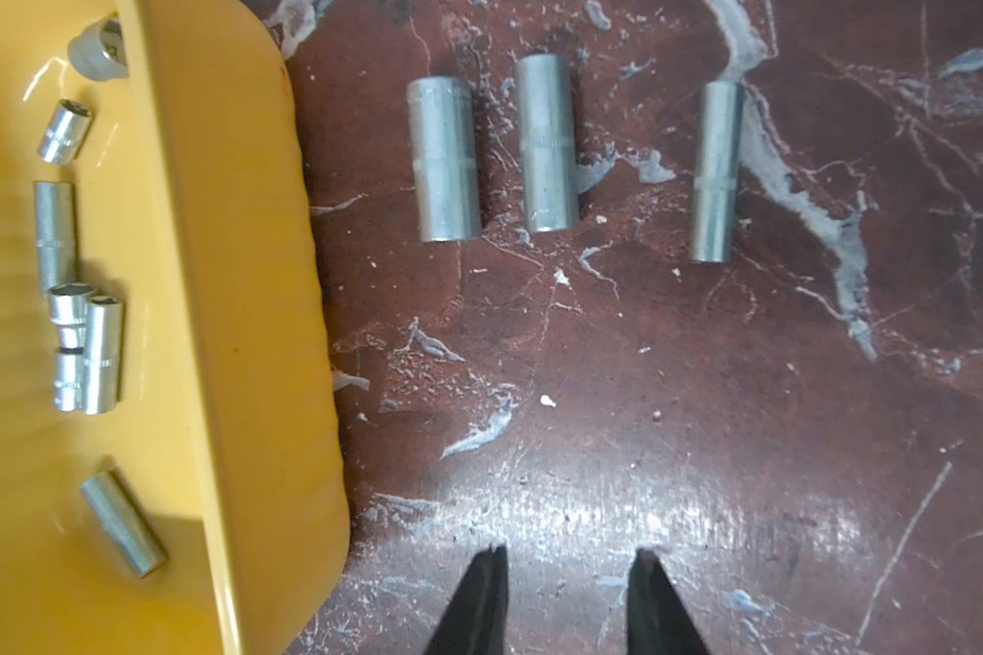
Prompt: When the short socket at column 69, row 125 is pulled away from the slim silver steel socket at column 714, row 199, which side of the short socket at column 69, row 125 goes last, left or right?
Response: right

Prompt: If the thin socket at column 545, row 93 is handed over to where the short socket at column 69, row 125 sits, which way does it travel in the image, left or right?
Response: left

Prompt: Measuring the slim silver steel socket at column 714, row 199's sideways offset from the gripper along the camera's left-to-right axis, is it negative or positive?
Response: positive

